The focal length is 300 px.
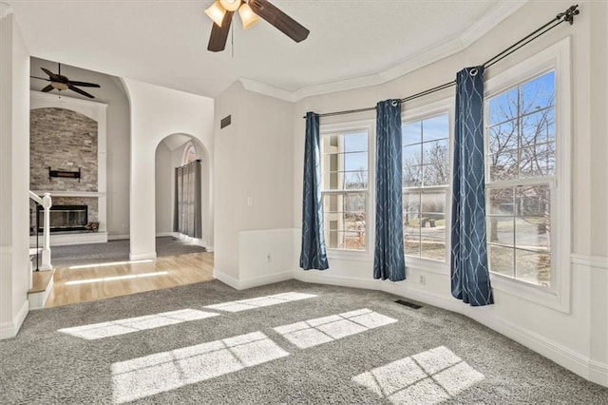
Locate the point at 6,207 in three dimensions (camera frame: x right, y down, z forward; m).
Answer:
(-2.55, 0.04, 2.57)

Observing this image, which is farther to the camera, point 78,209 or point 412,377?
point 78,209

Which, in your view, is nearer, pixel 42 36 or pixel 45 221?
pixel 42 36

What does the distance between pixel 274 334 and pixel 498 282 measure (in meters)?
2.01

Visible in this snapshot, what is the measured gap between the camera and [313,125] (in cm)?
420

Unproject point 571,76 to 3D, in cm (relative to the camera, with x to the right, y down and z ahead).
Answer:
(181, -85, 204)

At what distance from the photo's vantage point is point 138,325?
110 inches

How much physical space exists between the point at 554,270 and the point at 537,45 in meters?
1.68

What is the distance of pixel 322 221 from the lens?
416cm

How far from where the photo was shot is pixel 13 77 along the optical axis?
267 centimetres

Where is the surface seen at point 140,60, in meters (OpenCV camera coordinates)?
(-1.88, -1.63, 3.46)

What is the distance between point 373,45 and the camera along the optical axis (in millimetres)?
3160

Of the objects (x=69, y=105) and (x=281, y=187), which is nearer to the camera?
(x=281, y=187)

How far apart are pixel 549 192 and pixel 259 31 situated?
2835 mm

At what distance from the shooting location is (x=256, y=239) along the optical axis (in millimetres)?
4184

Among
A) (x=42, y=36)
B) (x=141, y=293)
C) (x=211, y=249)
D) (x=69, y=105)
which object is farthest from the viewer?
(x=69, y=105)

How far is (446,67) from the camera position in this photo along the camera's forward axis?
3.19 m

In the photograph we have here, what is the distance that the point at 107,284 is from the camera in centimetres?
421

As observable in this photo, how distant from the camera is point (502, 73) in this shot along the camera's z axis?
8.46 ft

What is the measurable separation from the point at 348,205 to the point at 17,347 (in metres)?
3.59

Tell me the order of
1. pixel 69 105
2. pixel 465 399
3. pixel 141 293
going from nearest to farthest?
pixel 465 399
pixel 141 293
pixel 69 105

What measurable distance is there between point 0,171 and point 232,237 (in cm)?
240

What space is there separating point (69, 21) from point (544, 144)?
416 centimetres
